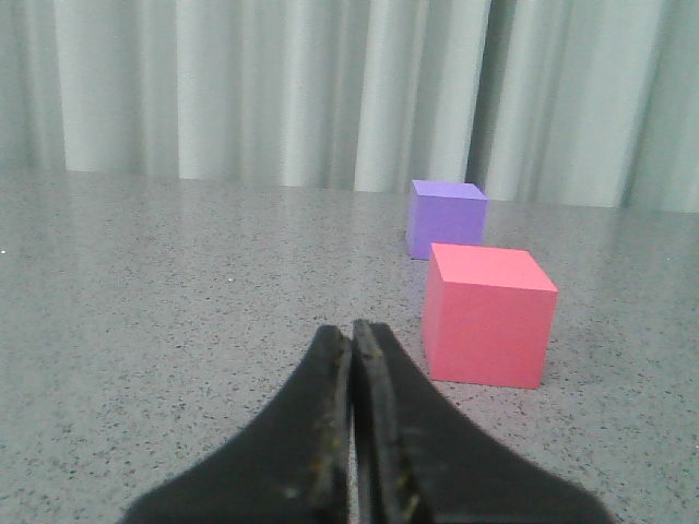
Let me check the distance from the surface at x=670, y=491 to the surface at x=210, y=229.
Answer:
approx. 41.2 cm
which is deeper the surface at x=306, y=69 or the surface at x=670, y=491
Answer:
the surface at x=306, y=69
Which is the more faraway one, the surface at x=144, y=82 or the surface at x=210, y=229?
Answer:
the surface at x=144, y=82
